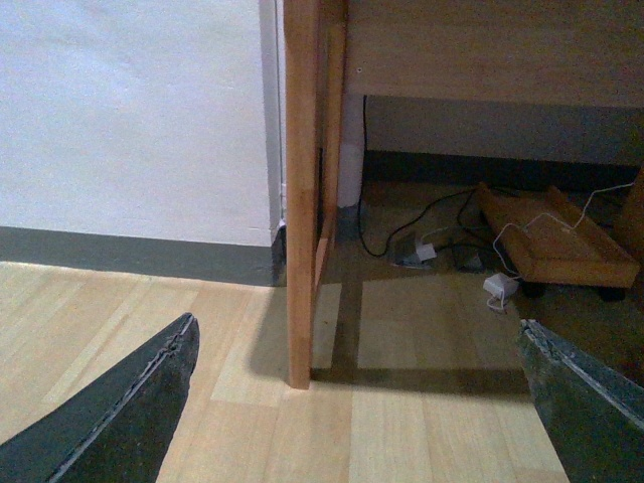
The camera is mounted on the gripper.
How wide does the white adapter located at [501, 287] measure? Roughly is fine.
7 cm

What depth does the camera see the white adapter located at [501, 287] at? Roughly is fine.
92 cm

